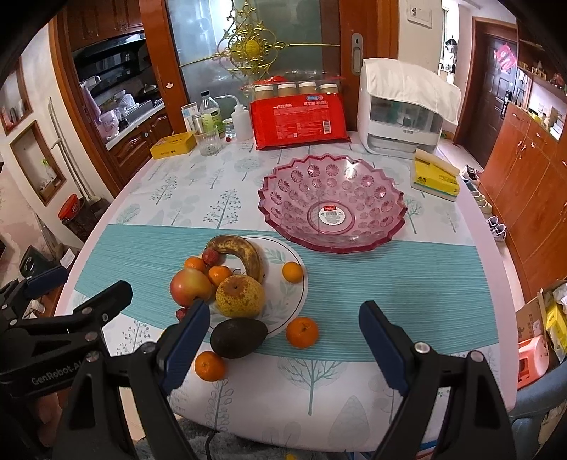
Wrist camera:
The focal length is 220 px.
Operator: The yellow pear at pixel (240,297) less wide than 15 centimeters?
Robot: Yep
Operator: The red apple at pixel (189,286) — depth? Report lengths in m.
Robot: 0.299 meters
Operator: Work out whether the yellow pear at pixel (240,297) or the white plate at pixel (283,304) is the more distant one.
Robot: The white plate
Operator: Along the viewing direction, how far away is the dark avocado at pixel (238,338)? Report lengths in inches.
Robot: 10.3 inches
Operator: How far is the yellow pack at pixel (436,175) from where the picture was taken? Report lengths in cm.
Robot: 43.0 centimeters
